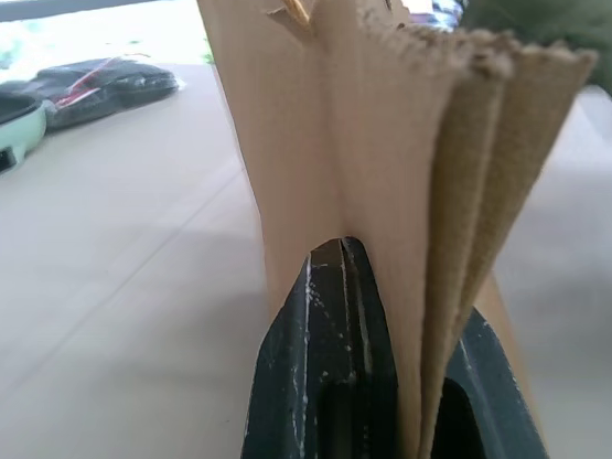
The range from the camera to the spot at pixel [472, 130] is 5.1 cm.
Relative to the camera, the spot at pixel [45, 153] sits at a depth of 44.1 cm.
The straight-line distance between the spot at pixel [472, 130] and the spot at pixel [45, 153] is 48.6 cm.
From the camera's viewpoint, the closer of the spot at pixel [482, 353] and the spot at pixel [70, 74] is the spot at pixel [482, 353].
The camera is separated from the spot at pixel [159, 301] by 25.3 cm.
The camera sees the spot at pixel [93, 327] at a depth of 23.7 cm.
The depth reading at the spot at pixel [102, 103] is 51.7 cm.
